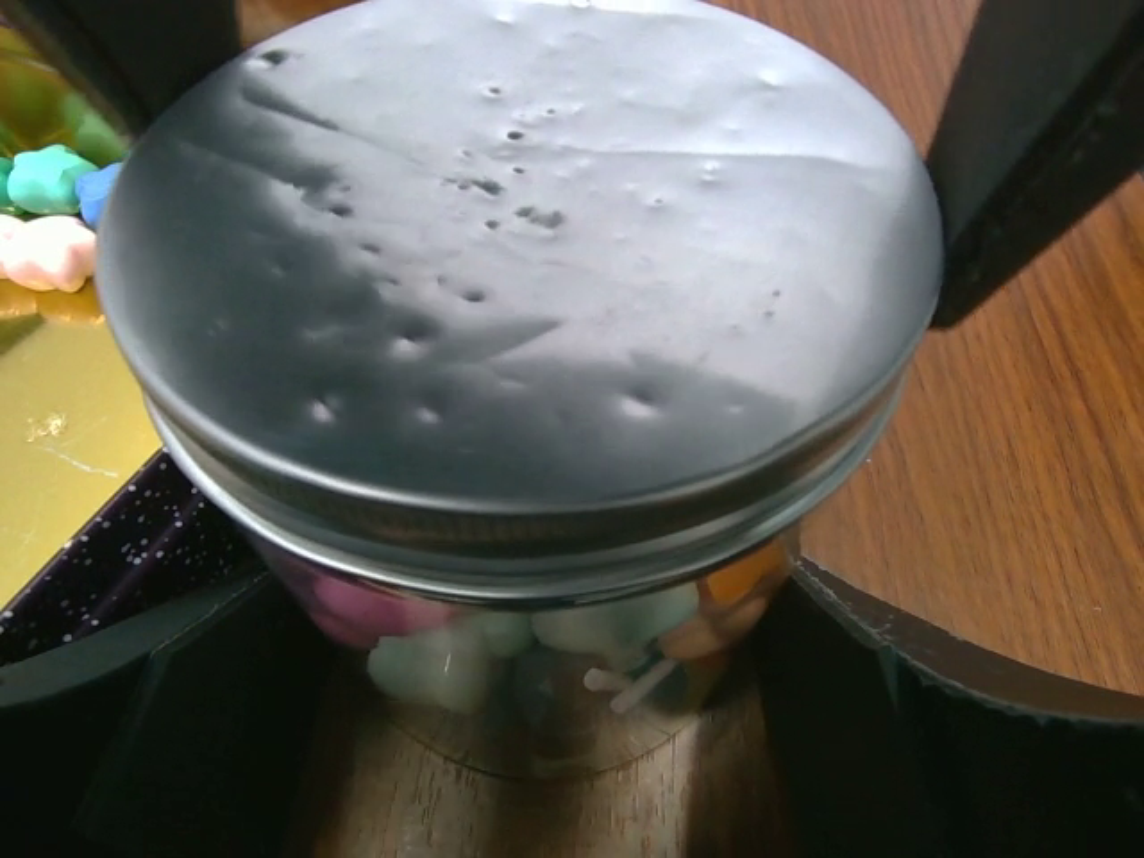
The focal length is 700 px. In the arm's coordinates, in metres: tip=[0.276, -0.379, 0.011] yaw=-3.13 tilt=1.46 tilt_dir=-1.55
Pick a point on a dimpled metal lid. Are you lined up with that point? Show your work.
Dimpled metal lid: at (522, 267)
Going straight down, the gripper lands at: (545, 549)
Error right in the picture ≈ 0.004 m
Error up in the picture ≈ -0.018 m, after correcting for the viewing angle (in raw pixels, the point is above the landing spot)
Picture right, in the arm's axes = (cos(yaw), sin(yaw)) = (cos(-3.13), sin(-3.13)) = (-1.000, -0.012)
Picture up, in the arm's axes = (-sin(yaw), cos(yaw)) = (0.012, -1.000)
Move = error right × picture right + error up × picture up = 0.004 × (-1.000, -0.012) + (-0.018) × (0.012, -1.000) = (-0.004, 0.018) m
Goal = tip + move = (0.276, -0.379) + (-0.004, 0.018) = (0.272, -0.361) m
Length of the move = √((-0.004)² + 0.018²) = 0.018 m
Lined up (within 0.02 m)? 0.018 < 0.02, so yes
